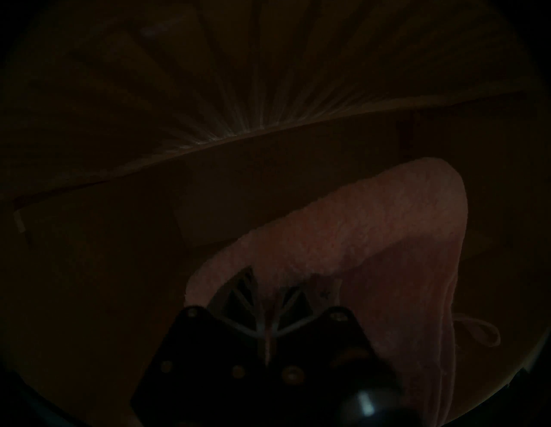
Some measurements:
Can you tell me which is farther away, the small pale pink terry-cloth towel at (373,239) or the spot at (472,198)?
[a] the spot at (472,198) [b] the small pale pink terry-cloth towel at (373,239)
[a]
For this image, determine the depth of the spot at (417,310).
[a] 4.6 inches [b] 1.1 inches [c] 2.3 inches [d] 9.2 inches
[a]
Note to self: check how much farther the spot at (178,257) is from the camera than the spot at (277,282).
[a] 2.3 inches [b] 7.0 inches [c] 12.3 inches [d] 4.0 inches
[b]
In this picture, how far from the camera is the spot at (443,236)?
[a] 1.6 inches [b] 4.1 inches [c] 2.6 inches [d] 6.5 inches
[b]
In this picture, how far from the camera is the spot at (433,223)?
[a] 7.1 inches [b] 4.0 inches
[b]
